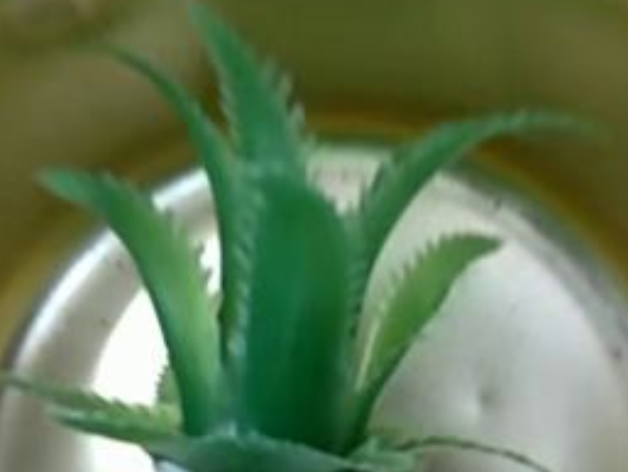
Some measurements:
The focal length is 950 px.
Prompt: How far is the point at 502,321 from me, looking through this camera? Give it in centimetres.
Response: 16.3 centimetres from the camera.

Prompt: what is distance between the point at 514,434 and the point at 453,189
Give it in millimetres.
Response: Approximately 44 millimetres.

